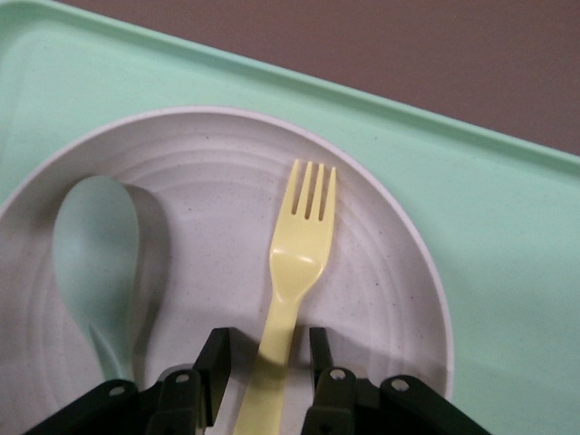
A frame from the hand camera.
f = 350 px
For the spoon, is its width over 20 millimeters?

Yes.

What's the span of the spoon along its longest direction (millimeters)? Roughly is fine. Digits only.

70

